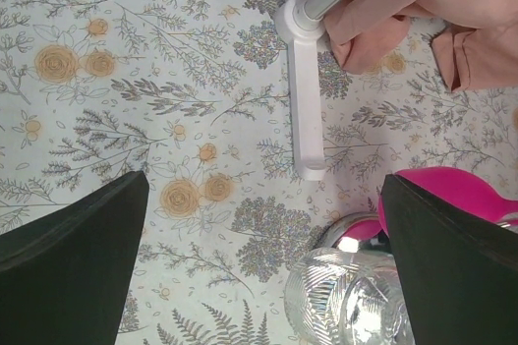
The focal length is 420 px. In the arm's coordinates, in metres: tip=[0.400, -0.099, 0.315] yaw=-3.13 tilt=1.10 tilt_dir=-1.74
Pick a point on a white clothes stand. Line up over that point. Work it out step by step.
White clothes stand: pixel (300, 15)
Spot straight below the gripper: (169, 201)
Gap right in the picture ≈ 0.129 m
Gap up in the picture ≈ 0.209 m
Picture right, in the arm's axes = (cos(yaw), sin(yaw)) = (cos(-3.13), sin(-3.13)) = (-1.000, -0.012)
Picture up, in the arm's axes = (-sin(yaw), cos(yaw)) = (0.012, -1.000)
Move = gap right × picture right + gap up × picture up = 0.129 × (-1.000, -0.012) + 0.209 × (0.012, -1.000) = (-0.126, -0.211) m
Goal = tip + move = (0.400, -0.099) + (-0.126, -0.211) = (0.274, -0.310) m
Length of the move = √((-0.126)² + (-0.211)²) = 0.246 m
Lined up already (within 0.02 m)? 0.246 ≥ 0.02, so no
